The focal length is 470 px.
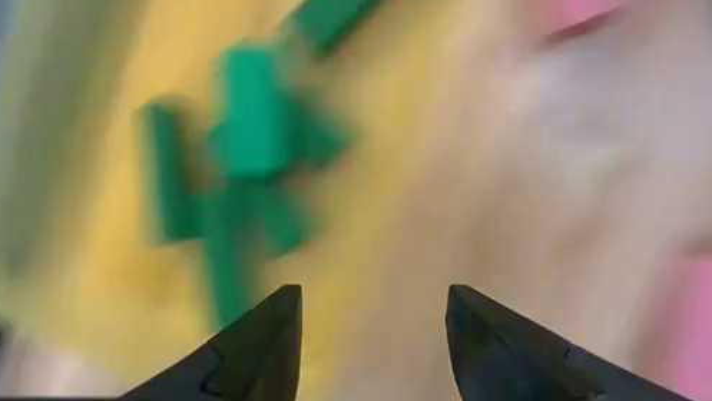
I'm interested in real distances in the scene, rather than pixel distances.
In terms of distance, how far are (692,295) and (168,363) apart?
265 millimetres

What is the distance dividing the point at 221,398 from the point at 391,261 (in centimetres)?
18.5

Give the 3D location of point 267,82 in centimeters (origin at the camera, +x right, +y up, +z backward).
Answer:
(-4.2, 5.5, -21.8)

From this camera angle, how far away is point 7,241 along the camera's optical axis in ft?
0.822

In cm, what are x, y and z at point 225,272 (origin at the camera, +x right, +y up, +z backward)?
(-6.9, -3.9, -24.2)

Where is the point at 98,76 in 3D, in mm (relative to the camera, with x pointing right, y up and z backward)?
(-147, 70, -261)

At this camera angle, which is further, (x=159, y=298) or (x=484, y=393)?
(x=159, y=298)

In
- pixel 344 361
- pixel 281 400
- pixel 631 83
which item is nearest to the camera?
pixel 281 400

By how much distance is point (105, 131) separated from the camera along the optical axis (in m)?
0.267

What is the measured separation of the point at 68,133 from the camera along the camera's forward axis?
255mm

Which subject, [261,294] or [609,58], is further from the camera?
[261,294]

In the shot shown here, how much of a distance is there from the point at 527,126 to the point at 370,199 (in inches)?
3.28

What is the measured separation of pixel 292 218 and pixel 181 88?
0.098 meters

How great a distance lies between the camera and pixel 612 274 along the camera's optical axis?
21.8 centimetres

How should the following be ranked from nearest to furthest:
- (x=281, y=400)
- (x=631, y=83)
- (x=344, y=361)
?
(x=281, y=400), (x=631, y=83), (x=344, y=361)

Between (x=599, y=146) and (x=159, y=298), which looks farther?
(x=159, y=298)

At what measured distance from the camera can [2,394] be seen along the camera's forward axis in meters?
0.282

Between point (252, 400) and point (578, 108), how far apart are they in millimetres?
210

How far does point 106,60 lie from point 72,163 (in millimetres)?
62

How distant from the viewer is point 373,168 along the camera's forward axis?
0.240 m

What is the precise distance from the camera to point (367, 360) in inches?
9.44

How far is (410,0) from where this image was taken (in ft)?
0.780

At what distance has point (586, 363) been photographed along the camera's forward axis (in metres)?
0.069
